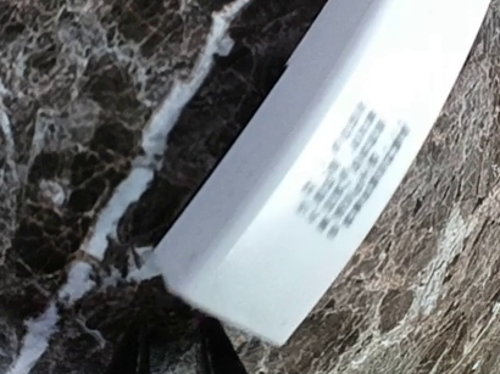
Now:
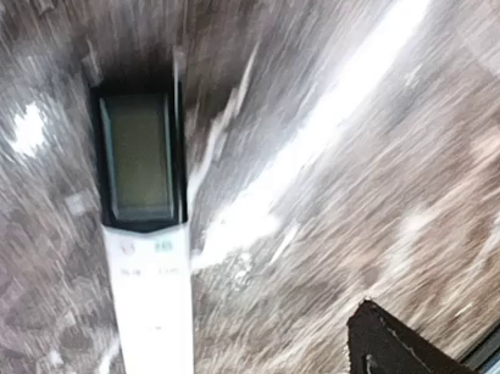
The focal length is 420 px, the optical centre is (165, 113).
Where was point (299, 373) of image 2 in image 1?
out of view
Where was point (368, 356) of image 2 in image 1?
on the gripper
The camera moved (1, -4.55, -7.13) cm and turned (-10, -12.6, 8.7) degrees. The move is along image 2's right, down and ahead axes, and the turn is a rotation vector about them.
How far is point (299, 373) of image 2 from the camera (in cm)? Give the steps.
In image 1: out of view, so can't triangulate
Estimated depth ≈ 18.8 cm
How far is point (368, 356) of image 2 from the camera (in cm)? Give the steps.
In image 1: it moves with the camera, so can't triangulate
Estimated depth ≈ 8.0 cm
